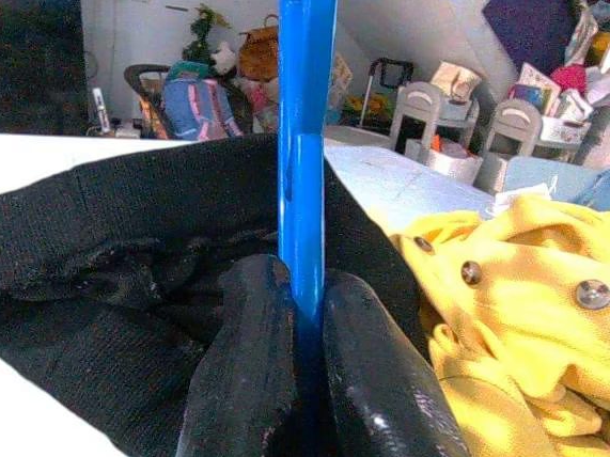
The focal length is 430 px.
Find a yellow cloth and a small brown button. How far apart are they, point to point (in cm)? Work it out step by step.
Yellow cloth: at (520, 356), depth ≈ 16.4 cm
Small brown button: at (592, 292), depth ≈ 16.7 cm
Gap across the image ≈ 3.8 cm
Depth gap = 16.7 - 16.4 = 0.3 cm
Distance = √(gap across the image² + depth gap²) = √(3.8² + 0.3²) = 3.8 cm
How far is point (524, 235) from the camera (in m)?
0.210
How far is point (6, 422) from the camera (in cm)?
19.1
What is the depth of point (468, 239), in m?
0.216
